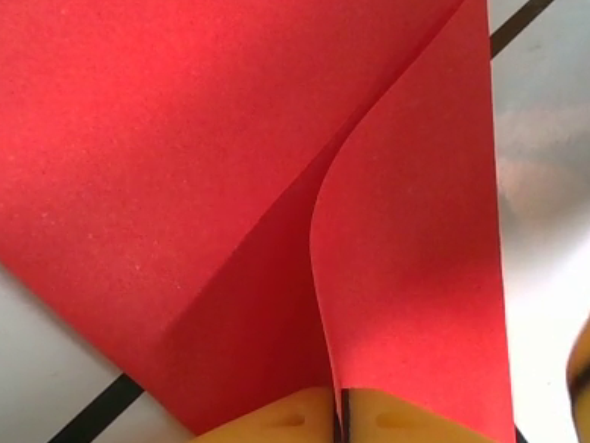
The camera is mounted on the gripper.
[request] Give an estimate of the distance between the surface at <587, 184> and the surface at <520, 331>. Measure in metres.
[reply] 0.039 metres.
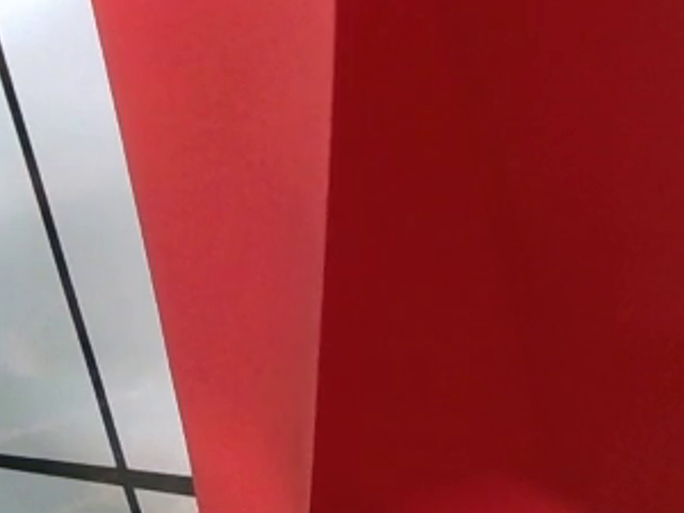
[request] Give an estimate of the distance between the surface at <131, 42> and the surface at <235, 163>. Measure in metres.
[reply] 0.028 metres.
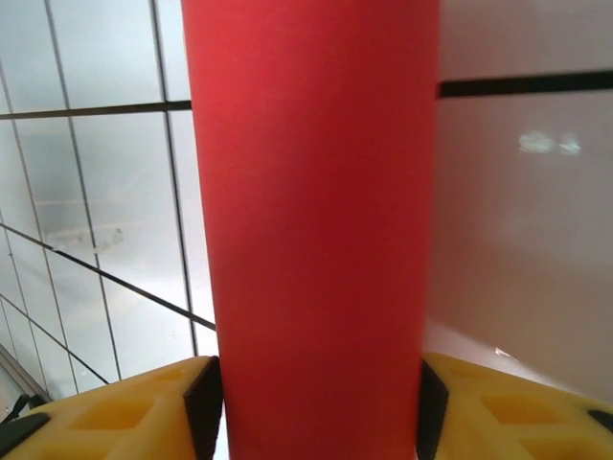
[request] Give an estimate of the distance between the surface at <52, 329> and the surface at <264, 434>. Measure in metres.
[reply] 0.356 metres.
